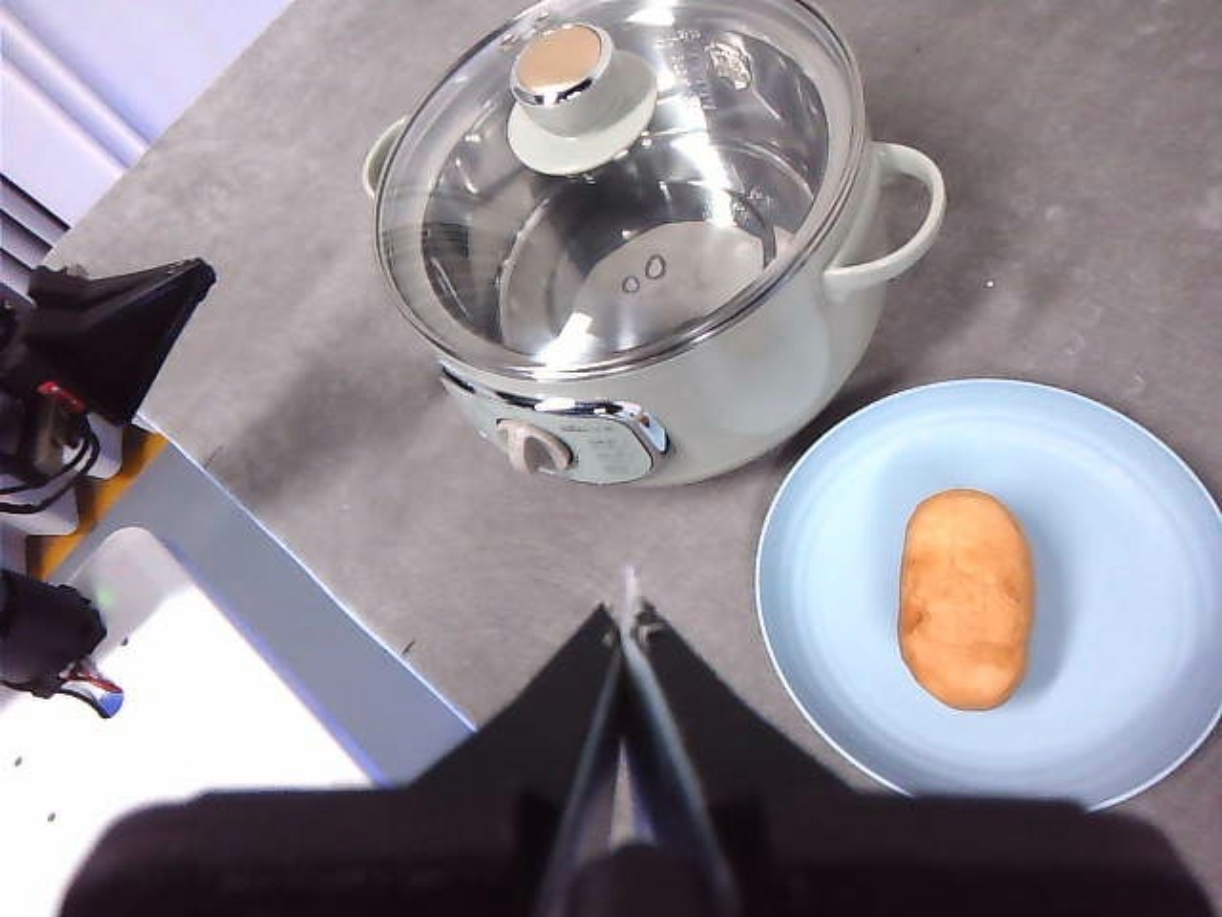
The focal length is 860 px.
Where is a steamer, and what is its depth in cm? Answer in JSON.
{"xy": [764, 411], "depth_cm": 40.3}
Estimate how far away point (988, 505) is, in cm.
36.3
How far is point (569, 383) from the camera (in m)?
0.362
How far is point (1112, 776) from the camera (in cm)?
34.5
